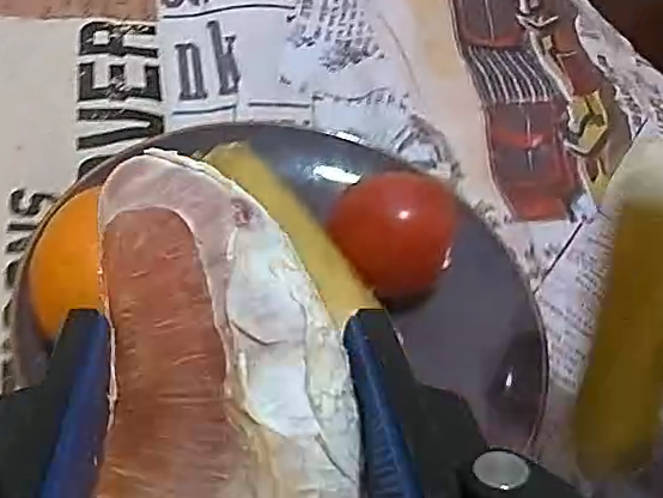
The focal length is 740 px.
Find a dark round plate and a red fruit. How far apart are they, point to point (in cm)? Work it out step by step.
Dark round plate: at (473, 334), depth ≈ 26.6 cm
Red fruit: at (394, 226), depth ≈ 25.8 cm
Offset across the image ≈ 5.6 cm
Depth offset = 26.6 - 25.8 = 0.8 cm
Total distance = √(offset across the image² + depth offset²) = √(5.6² + 0.8²) = 5.7 cm
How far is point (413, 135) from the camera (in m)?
0.35
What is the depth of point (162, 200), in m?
0.13
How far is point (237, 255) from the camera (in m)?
0.11
